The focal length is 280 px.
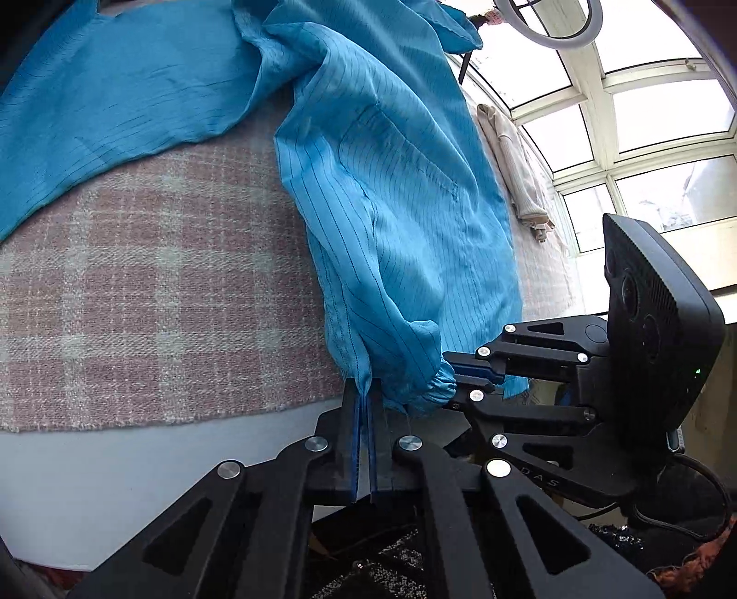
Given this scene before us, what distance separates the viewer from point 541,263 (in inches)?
21.36

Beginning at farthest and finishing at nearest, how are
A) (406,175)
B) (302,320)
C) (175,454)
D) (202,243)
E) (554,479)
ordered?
(406,175) > (302,320) > (202,243) > (175,454) > (554,479)

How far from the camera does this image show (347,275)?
0.12 m

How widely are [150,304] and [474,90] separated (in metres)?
0.85

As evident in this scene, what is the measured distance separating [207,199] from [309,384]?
0.12 m

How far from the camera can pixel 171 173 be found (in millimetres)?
118

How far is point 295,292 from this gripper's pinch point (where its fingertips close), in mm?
68

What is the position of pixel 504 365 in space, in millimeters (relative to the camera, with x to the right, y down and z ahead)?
(77, 30, 140)

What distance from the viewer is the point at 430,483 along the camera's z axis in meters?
0.06

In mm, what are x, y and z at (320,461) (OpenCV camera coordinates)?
(-13, 45, 75)

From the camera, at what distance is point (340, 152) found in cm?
17.2

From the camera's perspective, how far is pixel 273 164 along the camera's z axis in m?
0.16

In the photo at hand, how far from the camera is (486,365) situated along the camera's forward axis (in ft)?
0.47

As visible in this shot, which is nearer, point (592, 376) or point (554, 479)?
point (554, 479)

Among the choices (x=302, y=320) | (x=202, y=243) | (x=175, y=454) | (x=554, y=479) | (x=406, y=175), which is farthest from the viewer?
(x=406, y=175)

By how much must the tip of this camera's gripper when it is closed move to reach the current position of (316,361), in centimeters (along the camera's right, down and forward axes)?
(-2.8, -0.5, 3.5)

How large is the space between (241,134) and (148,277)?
110 mm

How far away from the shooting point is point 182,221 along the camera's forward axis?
0.12m

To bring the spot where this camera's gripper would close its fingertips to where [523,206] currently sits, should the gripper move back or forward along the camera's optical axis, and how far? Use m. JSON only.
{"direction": "forward", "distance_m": 0.310}

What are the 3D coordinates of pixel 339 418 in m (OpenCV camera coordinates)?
(-0.009, 0.040, 0.101)

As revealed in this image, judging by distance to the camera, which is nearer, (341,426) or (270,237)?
(341,426)

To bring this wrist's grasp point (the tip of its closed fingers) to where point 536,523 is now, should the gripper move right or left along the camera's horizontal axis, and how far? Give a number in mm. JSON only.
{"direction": "right", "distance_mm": 45}

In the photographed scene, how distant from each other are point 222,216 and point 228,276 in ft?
0.12

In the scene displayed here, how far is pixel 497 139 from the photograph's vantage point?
441mm

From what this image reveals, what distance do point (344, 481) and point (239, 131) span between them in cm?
20.1

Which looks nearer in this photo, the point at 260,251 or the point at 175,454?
the point at 175,454
